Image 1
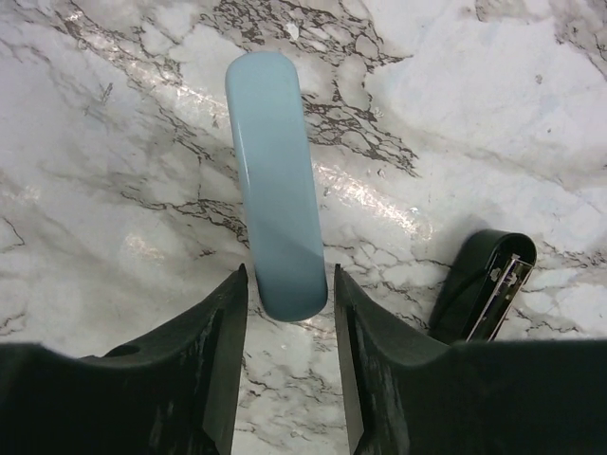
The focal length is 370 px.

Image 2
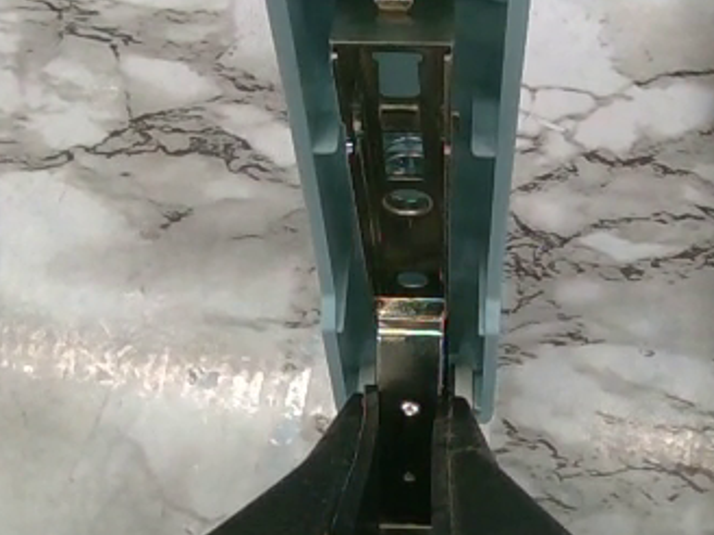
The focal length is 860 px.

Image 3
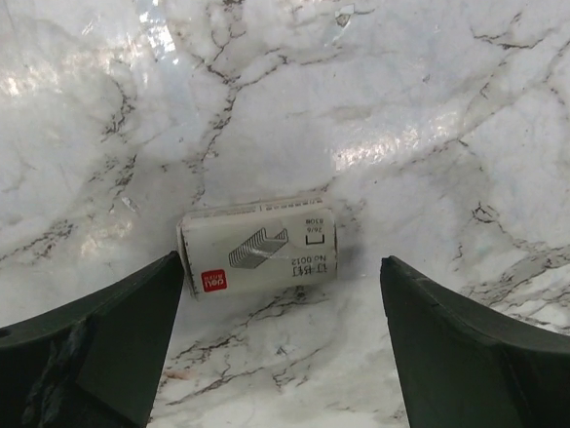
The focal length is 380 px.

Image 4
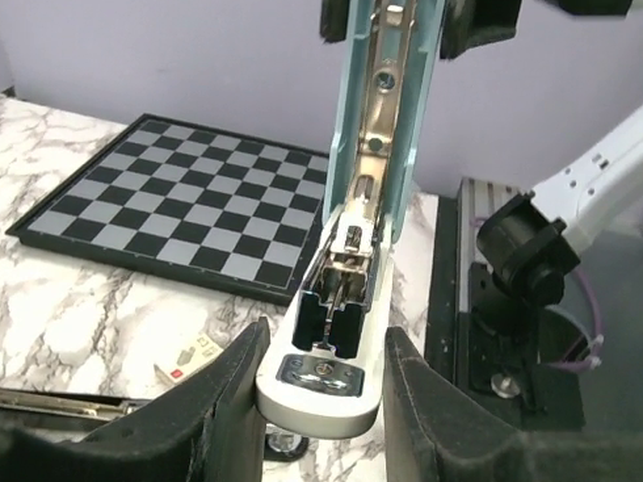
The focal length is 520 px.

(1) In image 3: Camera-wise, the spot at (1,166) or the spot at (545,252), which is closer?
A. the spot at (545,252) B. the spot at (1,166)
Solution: B
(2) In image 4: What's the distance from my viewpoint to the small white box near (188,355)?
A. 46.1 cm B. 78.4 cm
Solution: A
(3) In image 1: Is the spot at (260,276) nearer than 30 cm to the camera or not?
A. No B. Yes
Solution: B
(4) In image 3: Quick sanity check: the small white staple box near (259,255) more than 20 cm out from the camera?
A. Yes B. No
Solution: B
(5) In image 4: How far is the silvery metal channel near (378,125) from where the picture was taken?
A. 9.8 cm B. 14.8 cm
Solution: B
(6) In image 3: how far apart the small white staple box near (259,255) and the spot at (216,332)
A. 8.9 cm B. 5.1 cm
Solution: B
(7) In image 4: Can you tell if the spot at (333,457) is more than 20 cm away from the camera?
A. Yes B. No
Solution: A
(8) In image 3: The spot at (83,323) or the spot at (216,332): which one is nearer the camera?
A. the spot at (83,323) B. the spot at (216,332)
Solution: A
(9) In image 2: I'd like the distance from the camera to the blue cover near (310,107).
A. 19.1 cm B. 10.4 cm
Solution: B
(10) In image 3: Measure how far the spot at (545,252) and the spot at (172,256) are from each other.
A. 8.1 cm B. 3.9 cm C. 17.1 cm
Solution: C
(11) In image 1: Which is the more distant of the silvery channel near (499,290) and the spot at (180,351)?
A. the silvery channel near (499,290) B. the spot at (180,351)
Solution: A
